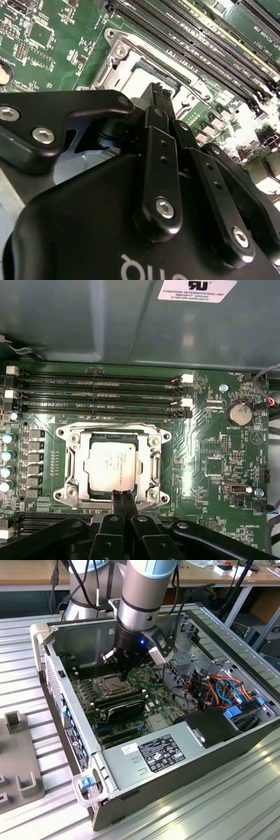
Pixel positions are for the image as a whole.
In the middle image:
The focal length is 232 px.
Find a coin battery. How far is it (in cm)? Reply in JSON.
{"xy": [240, 415], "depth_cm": 20.8}
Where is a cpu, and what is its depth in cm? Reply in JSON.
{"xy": [112, 465], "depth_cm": 20.2}
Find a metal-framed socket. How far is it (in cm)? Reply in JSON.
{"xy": [69, 465], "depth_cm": 20.4}
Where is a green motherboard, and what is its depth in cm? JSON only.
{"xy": [206, 449], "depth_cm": 21.2}
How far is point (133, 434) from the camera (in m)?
0.21
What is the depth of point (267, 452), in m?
0.21
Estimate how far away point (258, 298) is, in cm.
10.7
